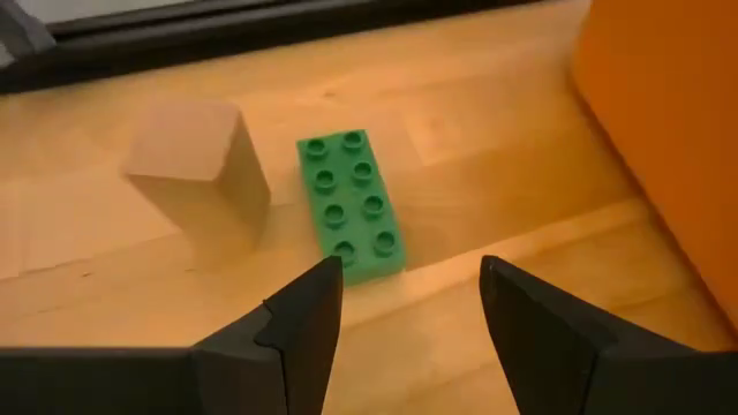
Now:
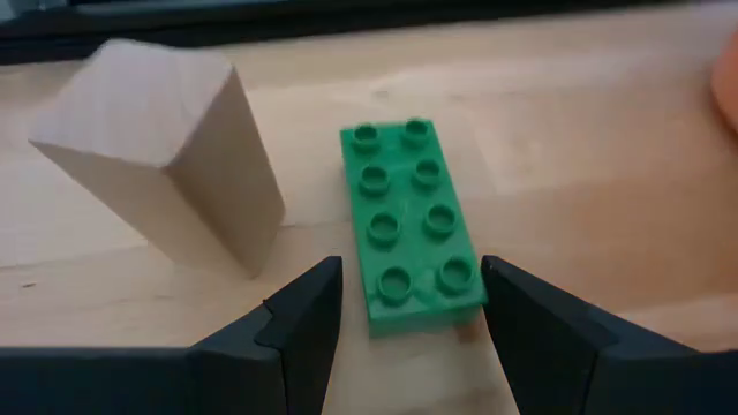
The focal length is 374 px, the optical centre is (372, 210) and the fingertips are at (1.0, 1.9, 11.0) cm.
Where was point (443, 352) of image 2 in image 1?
[380, 293]
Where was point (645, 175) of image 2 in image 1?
[524, 141]
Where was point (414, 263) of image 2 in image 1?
[356, 237]
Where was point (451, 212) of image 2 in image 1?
[380, 200]
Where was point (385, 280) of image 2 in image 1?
[337, 250]
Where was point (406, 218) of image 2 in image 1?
[349, 206]
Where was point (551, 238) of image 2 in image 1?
[464, 194]
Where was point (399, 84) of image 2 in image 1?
[342, 85]
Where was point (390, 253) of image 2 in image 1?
[339, 231]
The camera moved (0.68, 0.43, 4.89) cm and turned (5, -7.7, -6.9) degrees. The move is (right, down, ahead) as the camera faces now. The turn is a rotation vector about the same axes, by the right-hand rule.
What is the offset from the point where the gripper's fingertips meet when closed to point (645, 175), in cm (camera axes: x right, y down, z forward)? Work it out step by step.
In image 1: (524, 141)
Lens distortion: small
With the camera's turn undone = (524, 141) rotated by (-5, 7.7, 6.9) degrees = (590, 194)
Parallax in x = 590 − 645 = -55 px
Pixels from centre = 590 − 372 = 218 px
Depth = (focal length × move right − pixels from centre × move ahead) / parallax = (374 × 0.68 − 218 × 4.89) / (-55) = (254.32 − 1066.02) / (-55) = -811.7 / (-55) = 14.8 cm
Right of the camera = (x − centre x) × depth / focal length = (645 − 372) × 14.8 / 374 = 10.8 cm
Down from the camera = (y − centre y) × depth / focal length = (175 − 210) × 14.8 / 374 = -1.4 cm
Offset = (right, down, depth) − fingertips = (10.8, -1.4, 14.8) − (1.0, 1.9, 11.0) = (9.8, -3.3, 3.8) cm
Between the fingers? no
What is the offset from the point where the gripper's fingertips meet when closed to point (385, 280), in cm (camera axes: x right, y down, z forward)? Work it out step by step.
In image 1: (337, 250)
Lens distortion: small
With the camera's turn undone = (337, 250) rotated by (-5, 7.7, 6.9) degrees = (381, 282)
Parallax in x = 381 − 385 = -4 px, too small to triangulate
Depth by eye ≈ 9.5 cm
Right of the camera = (x − centre x) × depth / focal length = (385 − 372) × 9.5 / 374 = 0.3 cm
Down from the camera = (y − centre y) × depth / focal length = (280 − 210) × 9.5 / 374 = 1.8 cm
Offset = (right, down, depth) − fingertips = (0.3, 1.8, 9.5) − (1.0, 1.9, 11.0) = (-0.7, -0.1, -1.5) cm
Between the fingers? yes
